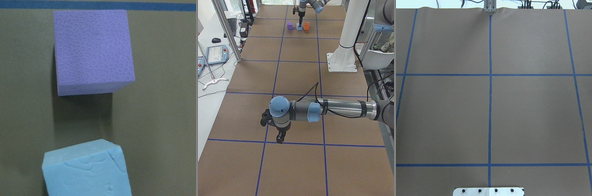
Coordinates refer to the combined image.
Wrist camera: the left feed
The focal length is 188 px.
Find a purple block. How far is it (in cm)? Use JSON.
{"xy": [92, 51], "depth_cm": 14.6}
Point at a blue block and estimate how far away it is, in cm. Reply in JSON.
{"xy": [85, 171], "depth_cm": 13.8}
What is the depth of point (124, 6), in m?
0.22
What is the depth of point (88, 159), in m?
0.14
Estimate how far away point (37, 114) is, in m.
0.20
